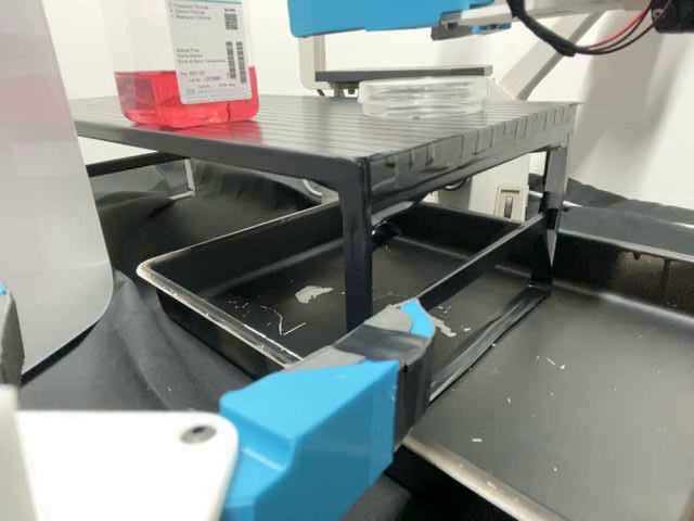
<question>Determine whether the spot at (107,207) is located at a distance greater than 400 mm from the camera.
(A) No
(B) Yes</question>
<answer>B</answer>
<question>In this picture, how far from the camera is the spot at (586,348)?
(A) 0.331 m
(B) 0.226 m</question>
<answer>A</answer>
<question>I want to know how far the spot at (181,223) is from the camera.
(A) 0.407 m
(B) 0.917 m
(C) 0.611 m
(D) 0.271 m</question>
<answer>C</answer>
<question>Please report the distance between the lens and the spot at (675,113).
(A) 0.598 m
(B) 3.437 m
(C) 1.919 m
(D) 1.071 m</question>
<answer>A</answer>
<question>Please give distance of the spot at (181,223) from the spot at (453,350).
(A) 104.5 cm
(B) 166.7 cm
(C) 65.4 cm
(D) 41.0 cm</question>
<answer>D</answer>
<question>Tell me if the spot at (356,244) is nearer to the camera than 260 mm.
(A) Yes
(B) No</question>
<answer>A</answer>
